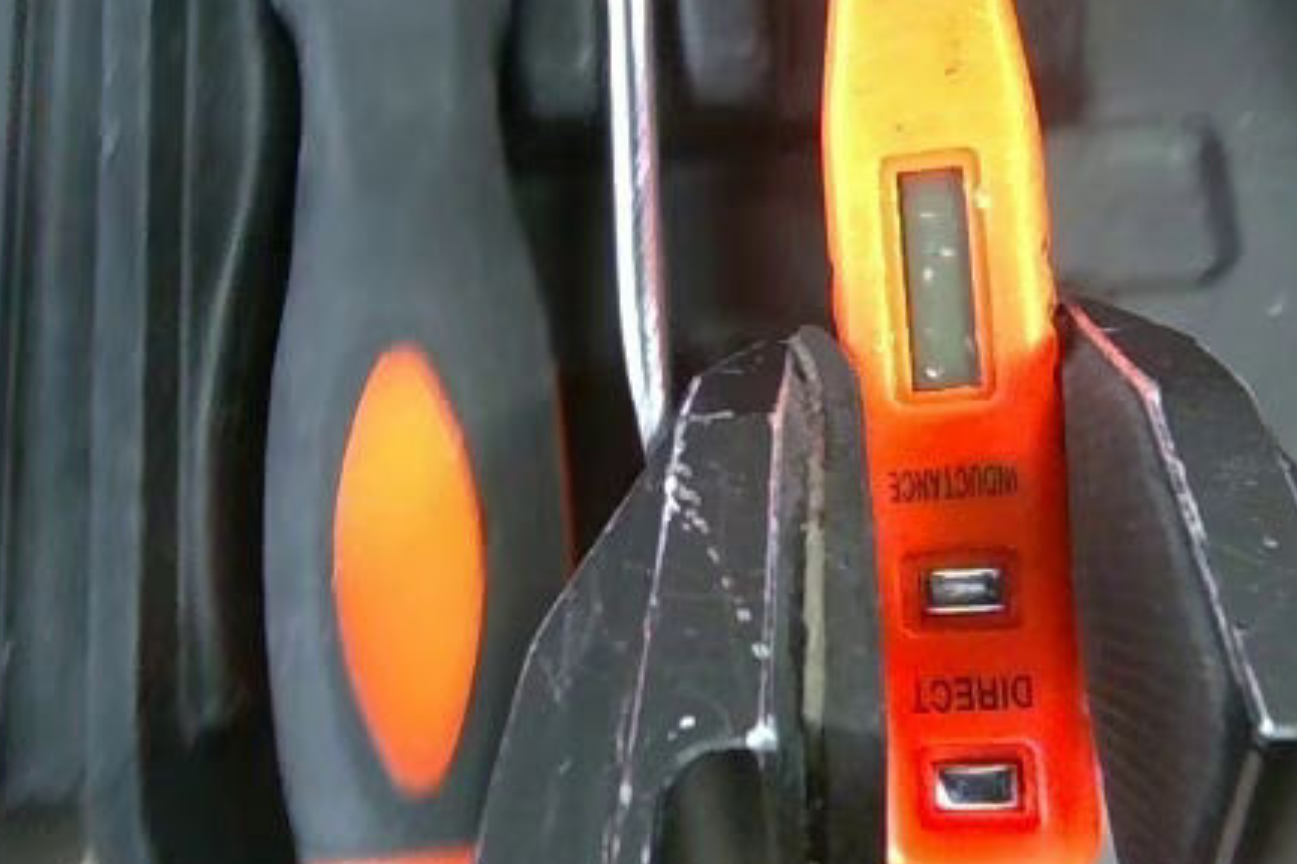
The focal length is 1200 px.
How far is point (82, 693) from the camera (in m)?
0.089
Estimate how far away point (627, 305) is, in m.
0.108
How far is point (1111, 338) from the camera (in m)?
0.089
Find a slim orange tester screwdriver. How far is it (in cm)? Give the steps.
Position in the image: (922, 185)
Edges: (832, 247), (1045, 228)
Apparent span = √((1045 - 832)² + (247 - 228)²) = 214 px
Real span ≈ 1.7 cm
Depth = focal length · real span / apparent span = 1200 · 1.7 / 214 = 9.5 cm
